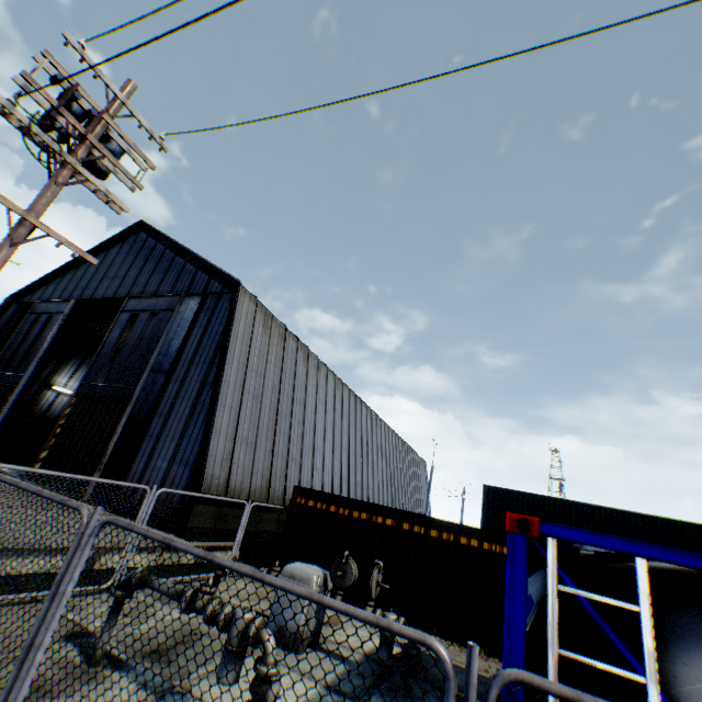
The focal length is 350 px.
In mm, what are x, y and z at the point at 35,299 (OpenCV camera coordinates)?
(-23191, -3751, 25812)

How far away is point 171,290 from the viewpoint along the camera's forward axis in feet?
65.1

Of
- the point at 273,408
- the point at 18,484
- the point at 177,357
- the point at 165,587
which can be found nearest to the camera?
the point at 18,484

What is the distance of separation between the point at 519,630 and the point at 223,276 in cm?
1897

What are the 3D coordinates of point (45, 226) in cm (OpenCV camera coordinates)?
(-537, -219, 618)

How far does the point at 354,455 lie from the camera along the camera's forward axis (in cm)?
2773

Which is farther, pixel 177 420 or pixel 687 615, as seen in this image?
pixel 177 420

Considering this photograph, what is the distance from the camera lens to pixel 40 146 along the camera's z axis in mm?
6109

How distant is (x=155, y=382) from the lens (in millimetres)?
16797

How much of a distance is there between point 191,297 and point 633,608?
20015mm

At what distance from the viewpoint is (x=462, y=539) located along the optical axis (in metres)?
10.6

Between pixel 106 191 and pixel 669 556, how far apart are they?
31.5 ft

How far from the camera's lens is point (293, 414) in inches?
784

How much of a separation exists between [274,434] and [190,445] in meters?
4.40

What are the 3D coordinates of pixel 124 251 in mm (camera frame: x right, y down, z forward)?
(-15518, -6801, 24047)

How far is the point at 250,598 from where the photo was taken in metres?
9.34

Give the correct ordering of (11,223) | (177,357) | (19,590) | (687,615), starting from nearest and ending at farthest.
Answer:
1. (687,615)
2. (11,223)
3. (19,590)
4. (177,357)

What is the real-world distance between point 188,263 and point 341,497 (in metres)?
15.9

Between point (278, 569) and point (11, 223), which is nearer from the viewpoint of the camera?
point (11, 223)

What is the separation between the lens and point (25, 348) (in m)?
22.7

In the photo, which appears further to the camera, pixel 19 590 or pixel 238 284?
pixel 238 284

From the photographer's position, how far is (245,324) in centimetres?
1709

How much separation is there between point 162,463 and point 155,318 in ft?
27.8
